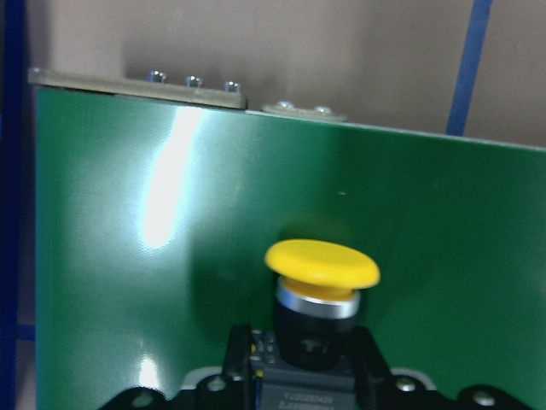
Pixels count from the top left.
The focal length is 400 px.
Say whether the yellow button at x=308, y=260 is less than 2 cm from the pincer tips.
nope
